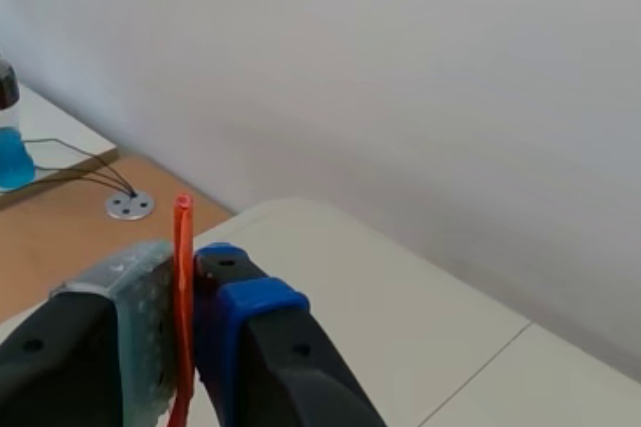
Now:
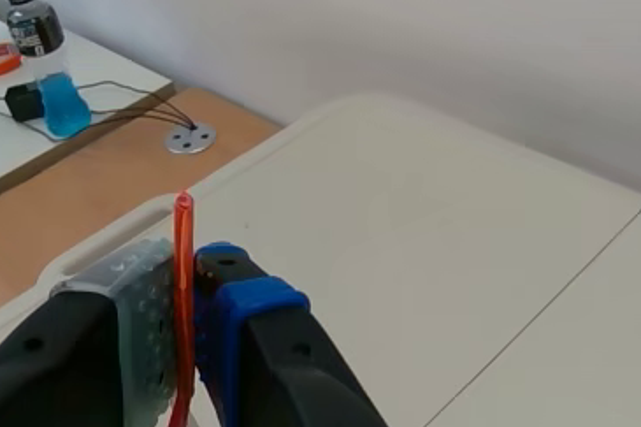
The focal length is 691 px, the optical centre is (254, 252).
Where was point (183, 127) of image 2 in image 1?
[123, 193]
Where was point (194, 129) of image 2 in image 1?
[133, 196]
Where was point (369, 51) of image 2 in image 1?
[305, 151]
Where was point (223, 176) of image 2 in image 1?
hidden
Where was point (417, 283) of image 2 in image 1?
hidden
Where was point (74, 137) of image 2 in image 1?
[16, 191]
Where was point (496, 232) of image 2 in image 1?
[402, 338]
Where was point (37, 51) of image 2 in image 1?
out of view
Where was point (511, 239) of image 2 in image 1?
[414, 345]
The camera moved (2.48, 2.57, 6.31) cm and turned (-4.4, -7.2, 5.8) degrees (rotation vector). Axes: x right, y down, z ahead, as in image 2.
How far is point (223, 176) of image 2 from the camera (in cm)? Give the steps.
Match in image 1: hidden, so can't triangulate
Depth ≈ 57.0 cm
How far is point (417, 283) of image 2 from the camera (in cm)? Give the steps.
Match in image 1: hidden, so can't triangulate
Depth ≈ 46.1 cm
